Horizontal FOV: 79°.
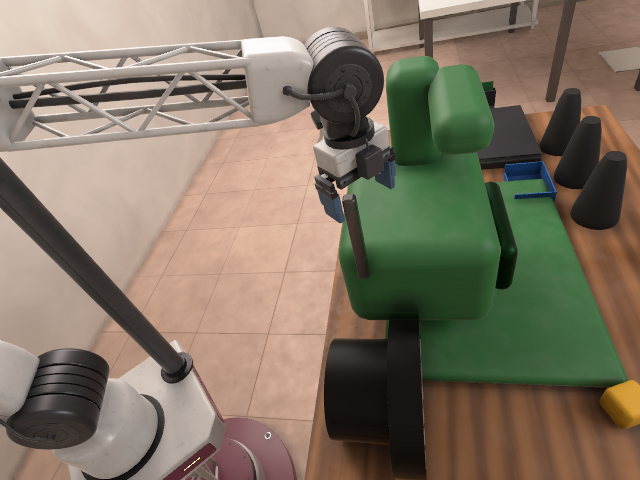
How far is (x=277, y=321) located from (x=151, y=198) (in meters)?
1.342

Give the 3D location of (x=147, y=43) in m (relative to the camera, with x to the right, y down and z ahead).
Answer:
(-1.188, -1.353, 2.692)

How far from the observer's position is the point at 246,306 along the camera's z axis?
209.2cm

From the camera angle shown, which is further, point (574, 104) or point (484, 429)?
point (574, 104)

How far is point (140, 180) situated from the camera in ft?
8.388

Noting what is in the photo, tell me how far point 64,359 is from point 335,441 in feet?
1.872

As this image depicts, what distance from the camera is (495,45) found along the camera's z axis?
373.1cm

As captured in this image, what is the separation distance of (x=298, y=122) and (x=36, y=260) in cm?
229.1

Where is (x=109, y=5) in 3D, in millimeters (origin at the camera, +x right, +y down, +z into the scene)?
(-1274, -1420, 2366)

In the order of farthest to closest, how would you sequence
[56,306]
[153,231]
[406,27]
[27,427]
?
[406,27], [153,231], [56,306], [27,427]

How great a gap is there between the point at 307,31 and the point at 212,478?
4.730 metres

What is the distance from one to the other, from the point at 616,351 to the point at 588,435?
0.170 meters

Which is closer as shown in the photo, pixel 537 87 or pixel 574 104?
pixel 574 104

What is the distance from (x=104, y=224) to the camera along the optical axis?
224.6 centimetres

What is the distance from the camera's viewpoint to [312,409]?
63.92 inches

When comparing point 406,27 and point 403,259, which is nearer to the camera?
point 403,259

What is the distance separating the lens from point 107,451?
831mm

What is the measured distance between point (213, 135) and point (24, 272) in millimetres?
2085

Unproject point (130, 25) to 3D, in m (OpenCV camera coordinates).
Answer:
(-1.230, -1.392, 2.536)

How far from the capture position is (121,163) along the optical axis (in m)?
2.399

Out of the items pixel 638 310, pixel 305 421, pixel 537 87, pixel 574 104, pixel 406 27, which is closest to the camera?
pixel 638 310

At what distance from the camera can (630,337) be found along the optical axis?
763mm

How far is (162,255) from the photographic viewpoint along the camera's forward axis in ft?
8.355
